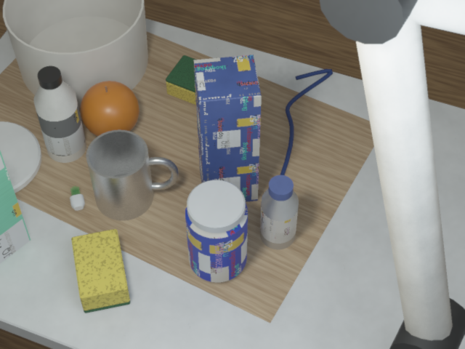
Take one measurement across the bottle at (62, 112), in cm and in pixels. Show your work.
Actual size: about 5.3 cm
Endpoints: (39, 118), (78, 109)
Apparent size = sqrt((78 - 39)^2 + (118 - 109)^2) = 40 px
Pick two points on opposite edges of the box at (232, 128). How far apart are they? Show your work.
Actual size: about 7.5 cm
Endpoints: (198, 131), (259, 127)
Apparent size = sqrt((259 - 198)^2 + (131 - 127)^2) = 61 px
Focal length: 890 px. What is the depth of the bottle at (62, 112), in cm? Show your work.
Distance from the camera = focal length * actual size / apparent size = 890 * 5.3 / 40 = 117.9 cm
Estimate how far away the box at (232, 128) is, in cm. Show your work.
Distance from the camera = focal length * actual size / apparent size = 890 * 7.5 / 61 = 109.4 cm
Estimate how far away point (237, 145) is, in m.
1.100
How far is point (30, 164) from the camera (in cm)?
122.1
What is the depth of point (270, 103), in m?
1.305
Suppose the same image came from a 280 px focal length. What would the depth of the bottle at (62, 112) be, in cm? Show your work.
Distance from the camera = focal length * actual size / apparent size = 280 * 5.3 / 40 = 37.1 cm
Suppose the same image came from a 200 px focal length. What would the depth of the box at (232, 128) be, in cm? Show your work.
Distance from the camera = focal length * actual size / apparent size = 200 * 7.5 / 61 = 24.6 cm
